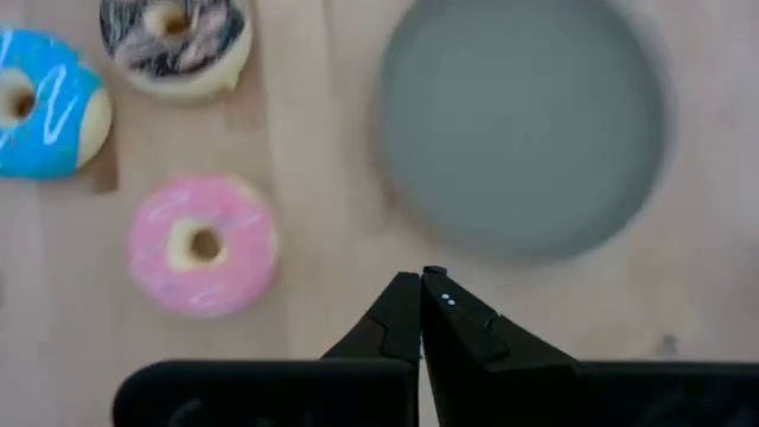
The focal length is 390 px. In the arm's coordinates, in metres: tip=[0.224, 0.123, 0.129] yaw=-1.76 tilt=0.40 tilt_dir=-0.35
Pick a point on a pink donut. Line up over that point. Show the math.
Pink donut: pixel (204, 242)
Where the gripper would land: (383, 253)
Gap right in the picture: about -0.107 m
Gap up in the picture: about 0.007 m
Picture right, in the arm's axes = (cos(yaw), sin(yaw)) = (cos(-1.76), sin(-1.76)) = (-0.188, -0.982)
Picture up, in the arm's axes = (-sin(yaw), cos(yaw)) = (0.982, -0.188)
Move = gap right * picture right + gap up * picture up = -0.107 * (-0.188, -0.982) + 0.007 * (0.982, -0.188) = (0.027, 0.104) m
Target = tip + move = (0.224, 0.123) + (0.027, 0.104) = (0.251, 0.227) m
Distance to move = sqrt(0.027^2 + 0.104^2) = 0.107 m
Already lined up (within 0.02 m)? 0.107 >= 0.02, so no
